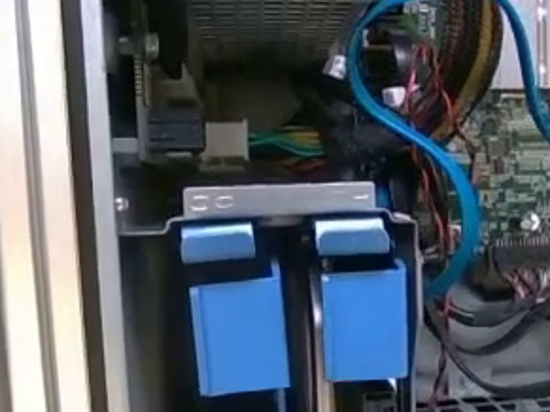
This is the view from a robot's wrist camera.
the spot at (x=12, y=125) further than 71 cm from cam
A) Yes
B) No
B
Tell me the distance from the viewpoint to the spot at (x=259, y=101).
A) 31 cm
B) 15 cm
A
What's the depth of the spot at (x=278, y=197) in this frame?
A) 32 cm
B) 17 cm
B
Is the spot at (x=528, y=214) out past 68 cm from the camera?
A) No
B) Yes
A
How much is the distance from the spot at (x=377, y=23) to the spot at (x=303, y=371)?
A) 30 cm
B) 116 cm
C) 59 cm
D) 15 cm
D
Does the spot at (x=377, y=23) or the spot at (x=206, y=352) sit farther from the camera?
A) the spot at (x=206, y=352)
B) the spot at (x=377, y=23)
B
